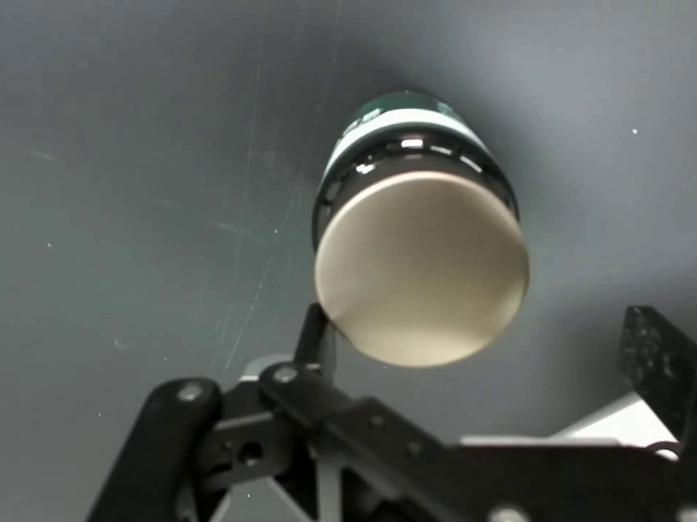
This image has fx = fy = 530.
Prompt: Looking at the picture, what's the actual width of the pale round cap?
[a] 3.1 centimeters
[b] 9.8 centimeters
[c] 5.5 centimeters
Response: c

